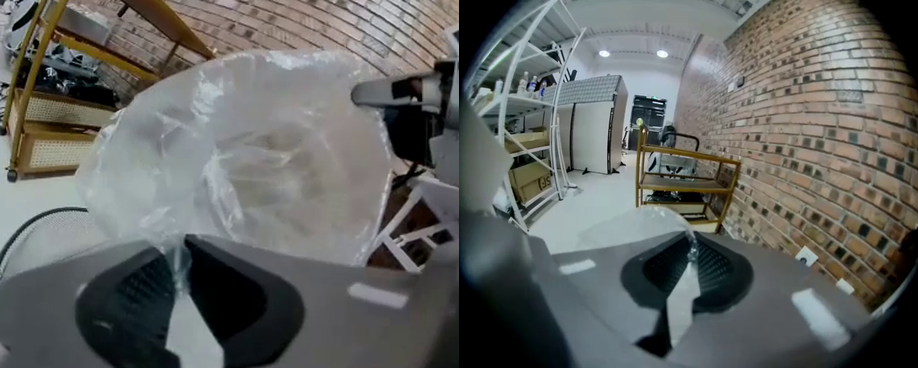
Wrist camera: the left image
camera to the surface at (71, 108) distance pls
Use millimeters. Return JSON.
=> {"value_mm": 553}
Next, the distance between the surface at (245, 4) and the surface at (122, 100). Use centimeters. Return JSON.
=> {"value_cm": 91.1}
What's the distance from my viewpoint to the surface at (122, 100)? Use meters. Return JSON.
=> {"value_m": 0.954}
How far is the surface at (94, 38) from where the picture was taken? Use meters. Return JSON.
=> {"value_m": 0.765}
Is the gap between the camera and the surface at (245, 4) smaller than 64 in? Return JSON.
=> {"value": true}
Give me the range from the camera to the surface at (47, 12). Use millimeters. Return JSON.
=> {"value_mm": 398}
